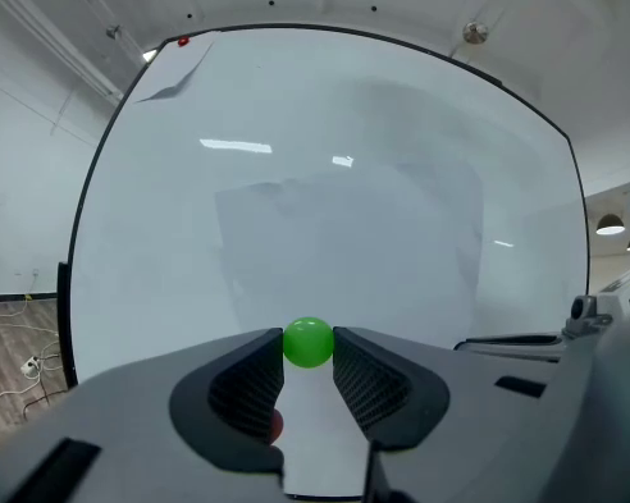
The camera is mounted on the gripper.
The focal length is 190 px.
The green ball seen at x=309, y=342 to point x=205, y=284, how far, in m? 0.173
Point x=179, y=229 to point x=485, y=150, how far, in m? 0.488
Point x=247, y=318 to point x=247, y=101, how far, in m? 0.303
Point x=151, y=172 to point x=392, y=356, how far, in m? 0.353
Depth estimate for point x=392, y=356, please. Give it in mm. 68
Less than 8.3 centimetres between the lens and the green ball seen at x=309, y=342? Nope.
